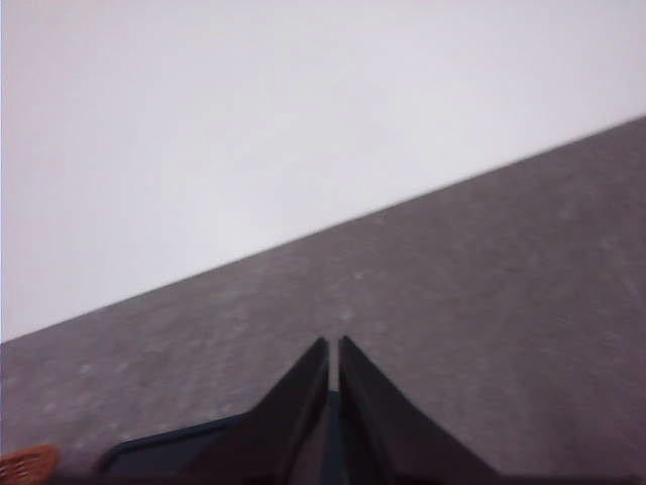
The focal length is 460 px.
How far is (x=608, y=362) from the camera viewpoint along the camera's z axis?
348 mm

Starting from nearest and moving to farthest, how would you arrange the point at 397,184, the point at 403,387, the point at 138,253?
the point at 403,387 → the point at 397,184 → the point at 138,253

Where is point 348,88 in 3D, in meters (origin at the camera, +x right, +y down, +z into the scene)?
(0.025, -0.228, 0.681)

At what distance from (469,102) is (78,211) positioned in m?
0.66

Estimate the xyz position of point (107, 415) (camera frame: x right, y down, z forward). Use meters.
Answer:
(-0.265, 0.206, 0.543)

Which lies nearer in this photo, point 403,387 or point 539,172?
point 403,387

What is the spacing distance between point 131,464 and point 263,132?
47.8 centimetres

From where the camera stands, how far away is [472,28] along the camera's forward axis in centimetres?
64.3

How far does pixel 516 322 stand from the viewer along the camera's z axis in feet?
1.38

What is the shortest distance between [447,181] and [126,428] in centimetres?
56.7

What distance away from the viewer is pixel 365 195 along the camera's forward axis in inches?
29.87

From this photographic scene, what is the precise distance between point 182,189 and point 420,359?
0.51 meters

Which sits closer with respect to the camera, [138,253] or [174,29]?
[174,29]

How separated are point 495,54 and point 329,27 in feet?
0.79

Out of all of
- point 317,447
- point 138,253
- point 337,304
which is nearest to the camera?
point 317,447

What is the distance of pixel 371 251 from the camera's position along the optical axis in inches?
25.62

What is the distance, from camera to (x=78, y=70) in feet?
2.22

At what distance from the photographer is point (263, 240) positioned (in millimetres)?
800

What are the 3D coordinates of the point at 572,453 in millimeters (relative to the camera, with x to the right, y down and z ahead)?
(157, 138, 299)

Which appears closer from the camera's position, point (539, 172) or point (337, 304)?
point (337, 304)

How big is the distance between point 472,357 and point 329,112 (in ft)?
1.44

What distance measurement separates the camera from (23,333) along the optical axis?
0.90 metres

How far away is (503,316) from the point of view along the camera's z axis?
434 millimetres
